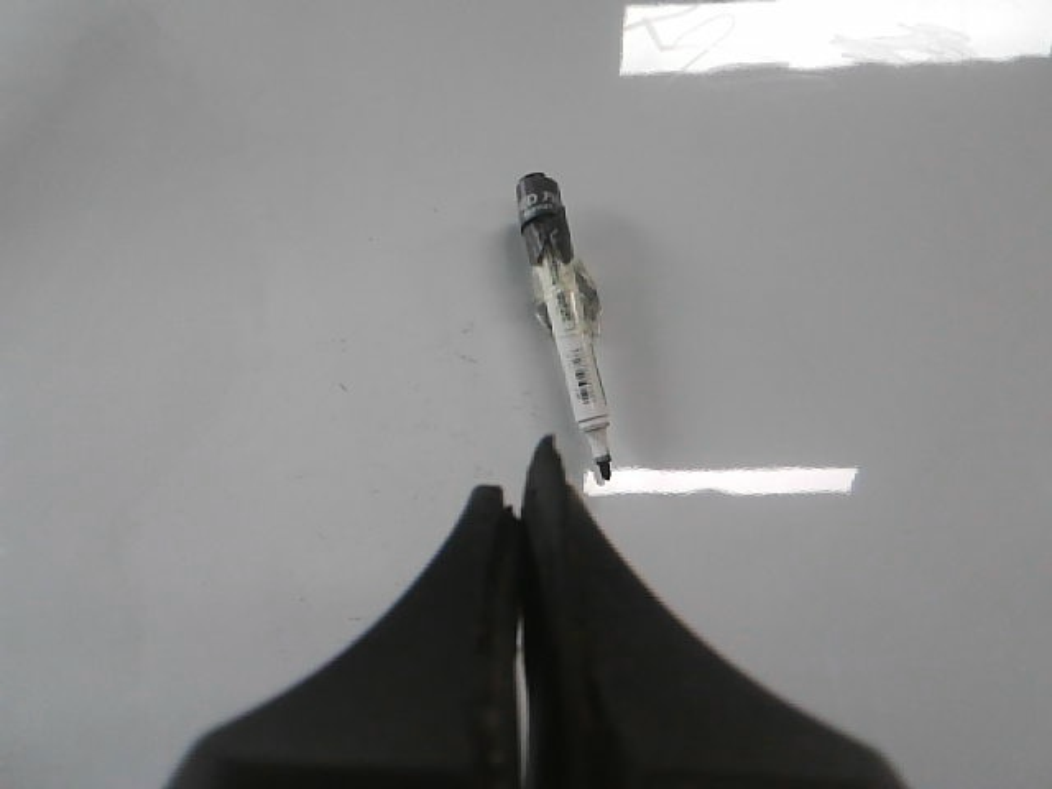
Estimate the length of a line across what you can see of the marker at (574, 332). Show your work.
True size ≈ 13.7 cm
Opposite edges: (534, 172), (611, 478)
Size in the image = √((611 - 534)² + (478 - 172)²) = 316 px
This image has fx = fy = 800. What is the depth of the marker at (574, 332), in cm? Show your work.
Depth = focal length · true size / size in the image = 800 · 13.7 / 316 = 34.7 cm
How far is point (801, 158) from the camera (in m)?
0.386
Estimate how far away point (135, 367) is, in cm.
36.3
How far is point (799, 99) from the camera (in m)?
0.393
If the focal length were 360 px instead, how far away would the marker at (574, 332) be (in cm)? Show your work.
Depth = focal length · true size / size in the image = 360 · 13.7 / 316 = 15.6 cm
